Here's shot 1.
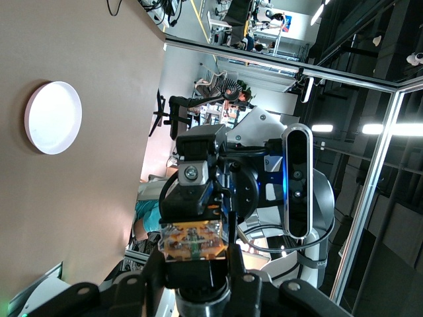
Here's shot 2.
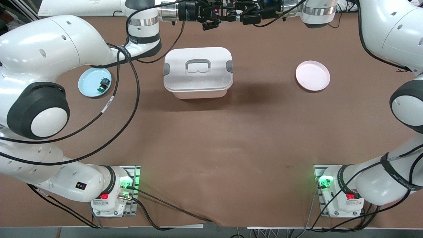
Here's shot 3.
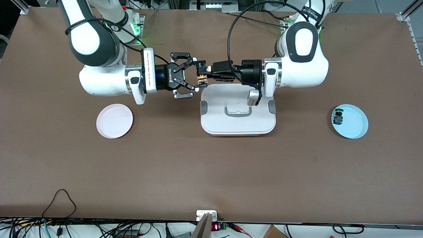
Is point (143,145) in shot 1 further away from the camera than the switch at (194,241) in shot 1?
yes
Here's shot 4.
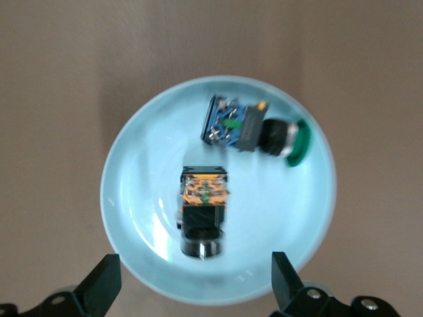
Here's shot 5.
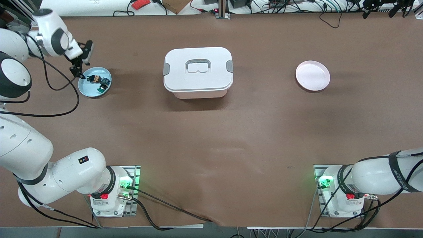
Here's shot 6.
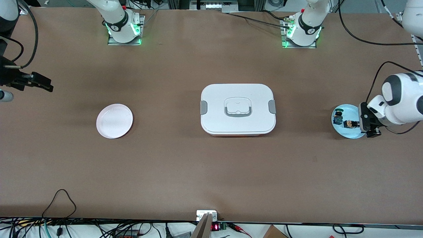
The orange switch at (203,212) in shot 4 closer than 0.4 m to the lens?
yes
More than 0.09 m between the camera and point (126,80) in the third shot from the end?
yes
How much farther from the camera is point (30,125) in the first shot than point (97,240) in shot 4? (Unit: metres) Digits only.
0.358
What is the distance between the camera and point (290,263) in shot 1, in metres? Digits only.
0.495
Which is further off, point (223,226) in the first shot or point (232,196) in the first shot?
point (232,196) in the first shot
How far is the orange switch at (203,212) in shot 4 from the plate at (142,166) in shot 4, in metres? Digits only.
0.061
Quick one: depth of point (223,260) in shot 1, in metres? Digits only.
0.141
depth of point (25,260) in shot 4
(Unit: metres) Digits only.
0.205
